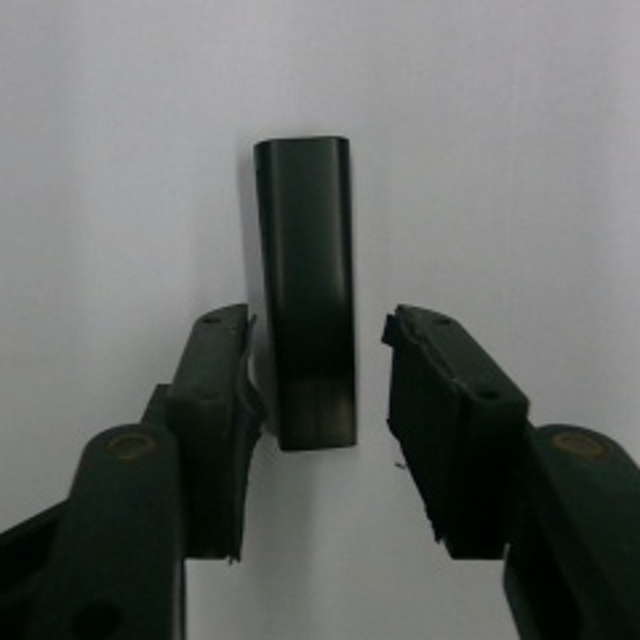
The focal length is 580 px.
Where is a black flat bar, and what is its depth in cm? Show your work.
Pixel: (305, 284)
Opposite edges: (297, 140), (305, 449)
Apparent size = √((305 − 297)² + (449 − 140)²) = 309 px
Real size ≈ 6.1 cm
Depth = focal length × real size / apparent size = 580 × 6.1 / 309 = 11.4 cm
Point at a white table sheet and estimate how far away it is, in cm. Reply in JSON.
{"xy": [574, 161], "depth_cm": 12.2}
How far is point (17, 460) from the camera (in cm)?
12.2
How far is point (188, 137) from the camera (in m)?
0.117
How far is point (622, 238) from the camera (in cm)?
12.4
